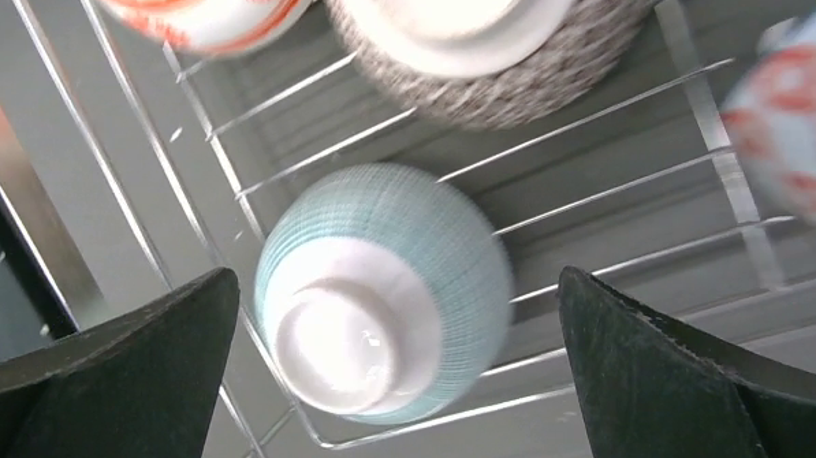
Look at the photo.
### Along the approach vector, what's the offset from the TCP to the mint bowl at (383, 293) in cm? Just the number.
1.5

### what sideways move puts the gripper in line with the mint bowl at (383, 293) in cm?
left: 0.5

